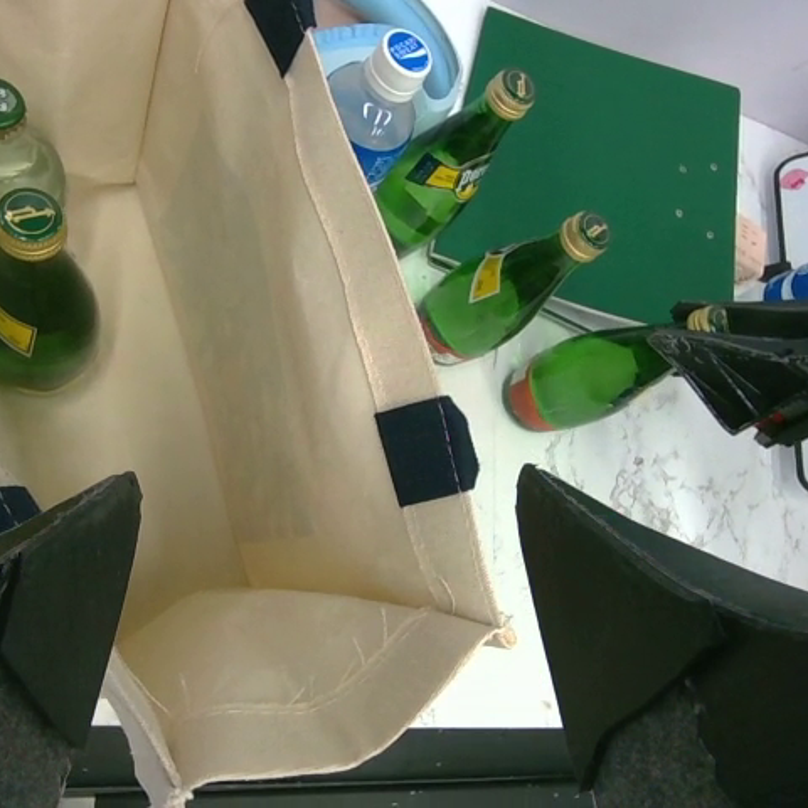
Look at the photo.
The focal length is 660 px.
Input: If the green bottle at [433, 180] were knocked directly away from the green-capped bottle at [32, 303], would it slide toward the left or right edge of the picture?
Output: right
Input: Reading the image line by line, starting at the top like a page of text, which of the gold cap at [512, 93] or the green-capped bottle at [32, 303] comes later?
Output: the green-capped bottle
Input: If you extend the line from the gold cap at [512, 93] through the green-capped bottle at [32, 303] beyond the green-capped bottle at [32, 303], does it keep heading right or left horizontally?
Output: left
Input: Would telling the robot to swing its gripper rightward in the camera frame send it toward it or away from it, with respect to the gold cap at [512, 93]?
Output: toward it
